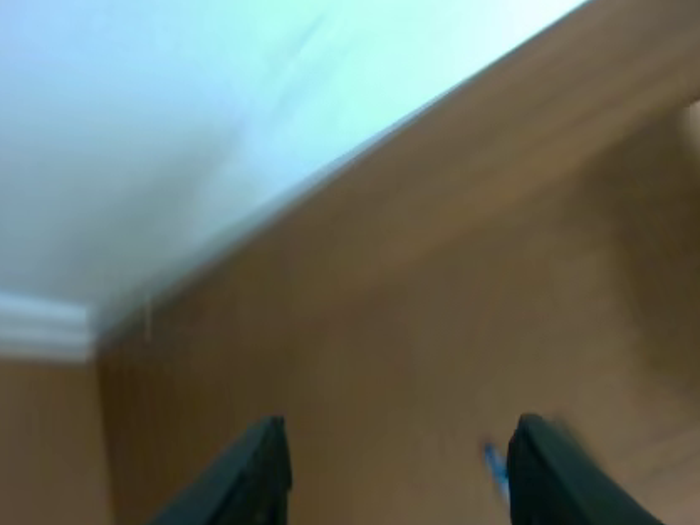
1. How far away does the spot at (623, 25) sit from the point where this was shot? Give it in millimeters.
around 478 millimeters
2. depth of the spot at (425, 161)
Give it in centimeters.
around 56 centimeters
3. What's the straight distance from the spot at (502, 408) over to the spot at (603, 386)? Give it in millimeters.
around 86 millimeters
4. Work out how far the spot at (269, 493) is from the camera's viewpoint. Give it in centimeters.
around 8 centimeters
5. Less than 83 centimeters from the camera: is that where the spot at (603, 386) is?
yes
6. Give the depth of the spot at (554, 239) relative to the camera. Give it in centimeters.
around 47 centimeters
